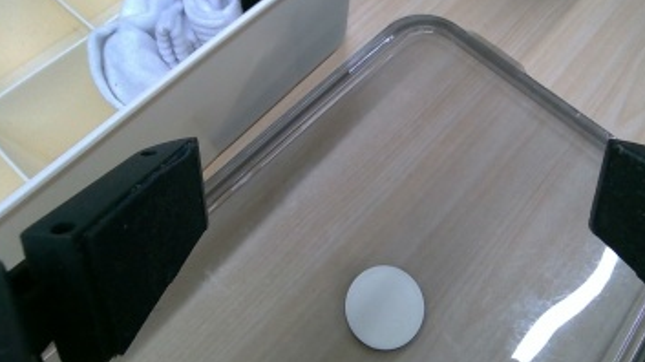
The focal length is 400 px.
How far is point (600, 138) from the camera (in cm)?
21.9
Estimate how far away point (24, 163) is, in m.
0.158
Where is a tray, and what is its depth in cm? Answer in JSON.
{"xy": [422, 172], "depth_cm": 20.8}
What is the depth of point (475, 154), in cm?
21.4
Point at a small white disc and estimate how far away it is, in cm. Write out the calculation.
Pixel: (386, 300)
Edges: (356, 279), (411, 335)
Apparent size = √((411 − 356)² + (335 − 279)²) = 78 px
True size ≈ 3.4 cm
Distance from the camera = focal length × true size / apparent size = 400 × 3.4 / 78 = 17.4 cm
